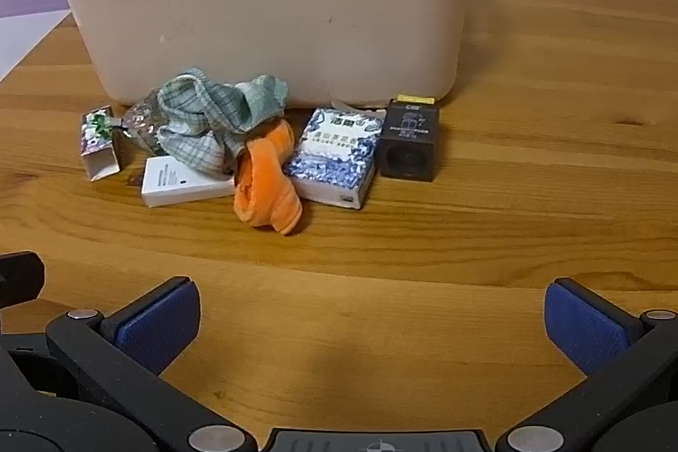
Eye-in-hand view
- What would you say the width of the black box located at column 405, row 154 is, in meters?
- 0.035 meters
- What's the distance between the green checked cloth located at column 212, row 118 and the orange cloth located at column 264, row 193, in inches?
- 2.0 inches
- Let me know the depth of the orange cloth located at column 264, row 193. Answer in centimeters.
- 29.8 centimeters
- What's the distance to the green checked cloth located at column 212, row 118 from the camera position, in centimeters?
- 29.4 centimeters
